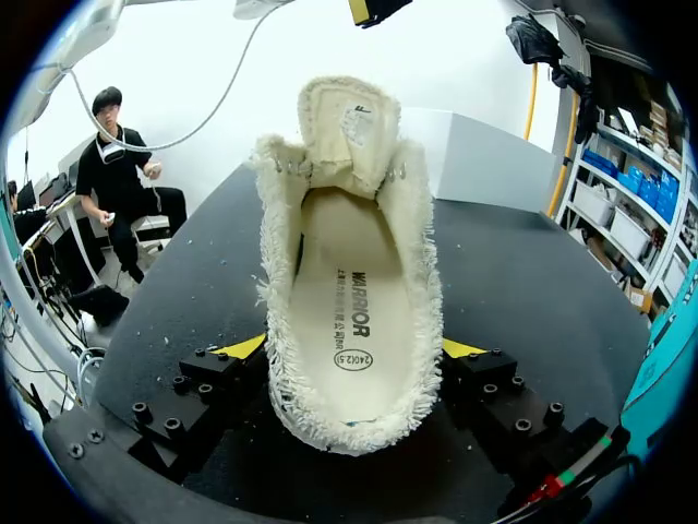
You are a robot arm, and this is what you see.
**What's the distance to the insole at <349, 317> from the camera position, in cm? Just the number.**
11.5

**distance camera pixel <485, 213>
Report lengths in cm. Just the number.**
31.6

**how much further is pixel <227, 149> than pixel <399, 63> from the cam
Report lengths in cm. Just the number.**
23.5

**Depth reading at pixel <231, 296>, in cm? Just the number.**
14.7

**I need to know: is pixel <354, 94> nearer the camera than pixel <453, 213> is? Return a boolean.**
True

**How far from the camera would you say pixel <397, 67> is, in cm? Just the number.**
101.8

